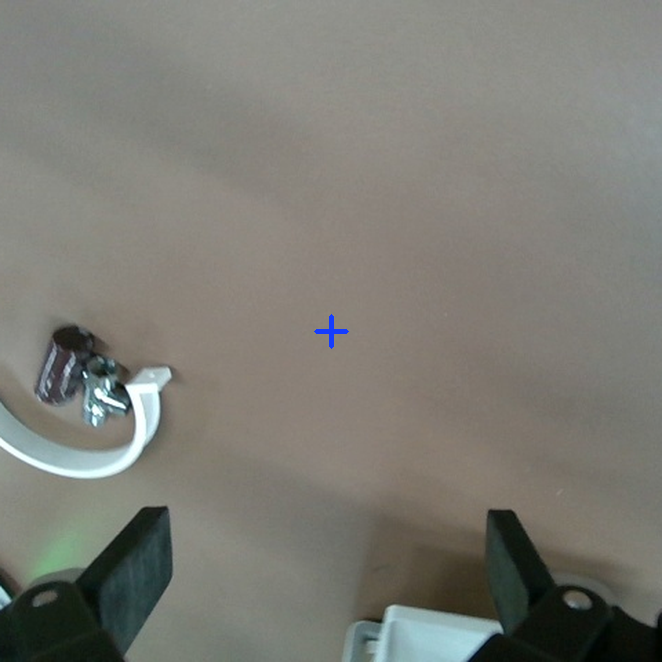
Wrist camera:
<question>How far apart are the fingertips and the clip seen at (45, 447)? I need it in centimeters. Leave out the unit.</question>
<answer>40.7</answer>
